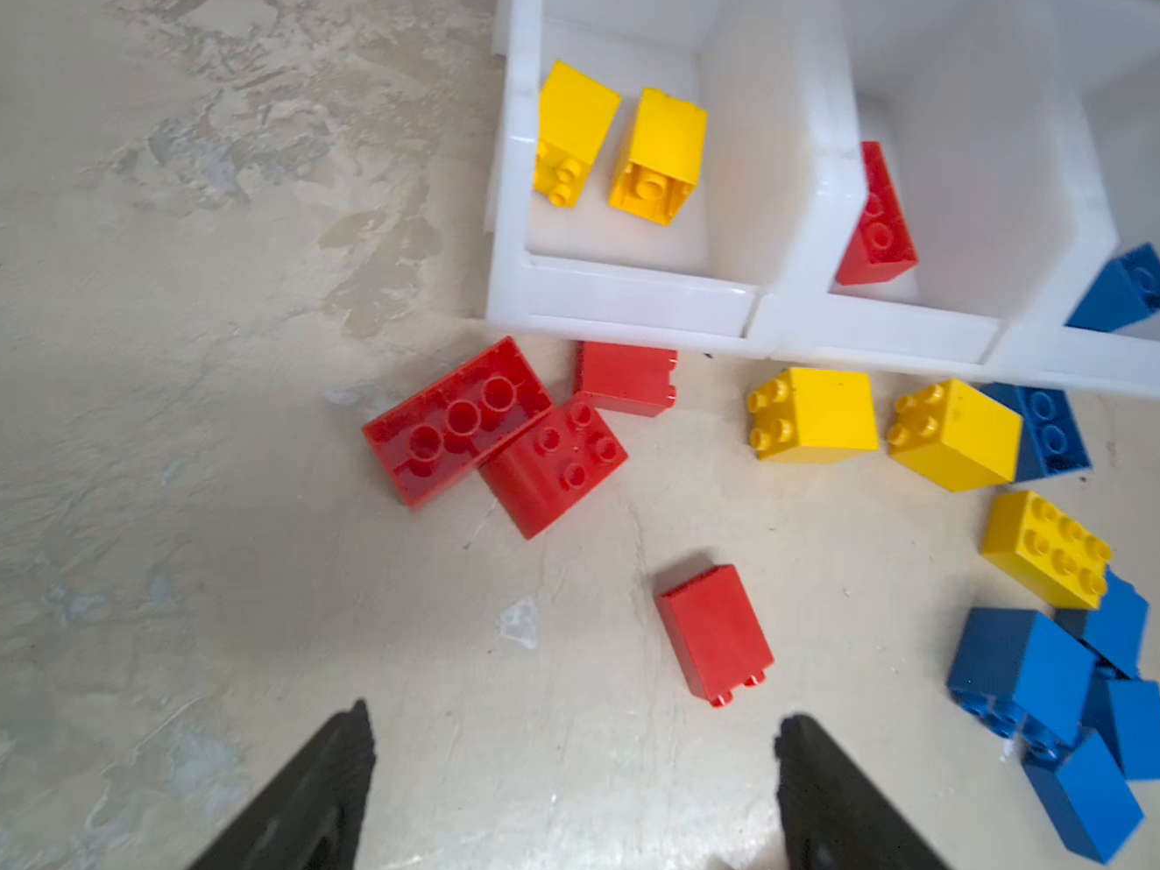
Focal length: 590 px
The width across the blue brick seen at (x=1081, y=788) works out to 1.4 in.
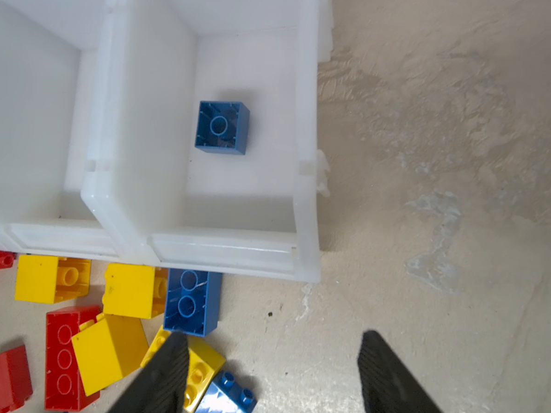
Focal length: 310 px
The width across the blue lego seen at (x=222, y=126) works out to 1.4 in.
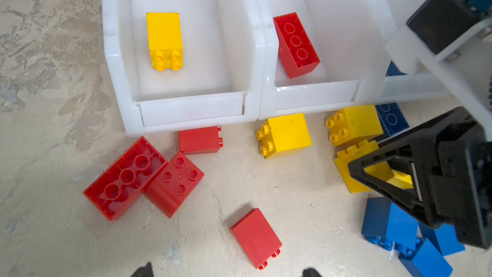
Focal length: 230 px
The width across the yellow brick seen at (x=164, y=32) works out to 1.2 in.
